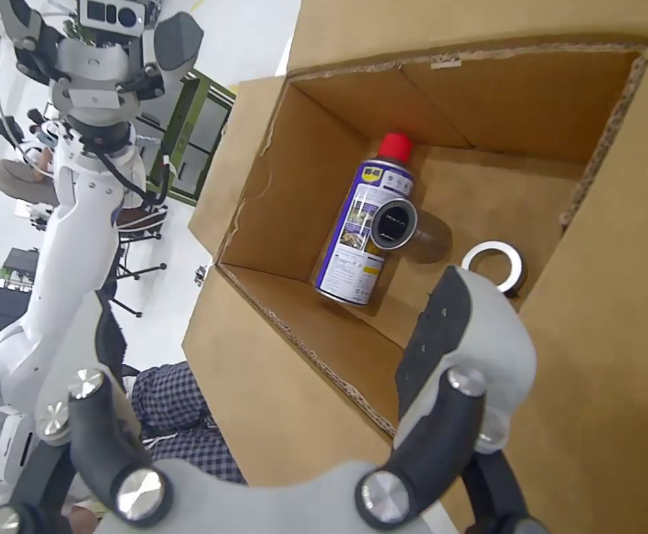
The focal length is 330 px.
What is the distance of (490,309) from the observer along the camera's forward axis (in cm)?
8.7

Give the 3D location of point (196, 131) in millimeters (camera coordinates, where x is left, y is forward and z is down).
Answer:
(707, 1698, -747)

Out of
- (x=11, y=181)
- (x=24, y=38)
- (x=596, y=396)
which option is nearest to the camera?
(x=596, y=396)

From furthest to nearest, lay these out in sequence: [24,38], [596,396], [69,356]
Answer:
[24,38] > [596,396] > [69,356]

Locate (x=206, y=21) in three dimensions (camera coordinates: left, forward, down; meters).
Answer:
(1.181, 3.088, -2.500)

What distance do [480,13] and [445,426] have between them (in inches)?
9.18

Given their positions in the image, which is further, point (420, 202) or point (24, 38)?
point (420, 202)

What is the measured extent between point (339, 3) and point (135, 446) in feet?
1.196

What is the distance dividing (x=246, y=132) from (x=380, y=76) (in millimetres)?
191

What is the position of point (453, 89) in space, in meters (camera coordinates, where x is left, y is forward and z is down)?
(-0.096, 0.251, -0.133)

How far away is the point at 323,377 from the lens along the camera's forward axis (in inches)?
9.21

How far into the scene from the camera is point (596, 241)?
5.65 inches

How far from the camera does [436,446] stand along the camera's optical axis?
0.067 meters

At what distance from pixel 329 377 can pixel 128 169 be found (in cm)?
31.0

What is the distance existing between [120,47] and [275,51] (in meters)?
2.168

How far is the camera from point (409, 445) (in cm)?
6.9

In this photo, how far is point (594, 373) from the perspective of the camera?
0.138 m

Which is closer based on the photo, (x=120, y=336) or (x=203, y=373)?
(x=120, y=336)

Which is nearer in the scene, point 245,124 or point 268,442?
point 268,442

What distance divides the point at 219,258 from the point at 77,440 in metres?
0.338

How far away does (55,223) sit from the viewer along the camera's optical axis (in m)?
0.327

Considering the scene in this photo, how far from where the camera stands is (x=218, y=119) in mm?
1767

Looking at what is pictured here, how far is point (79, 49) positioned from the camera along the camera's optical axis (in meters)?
0.236
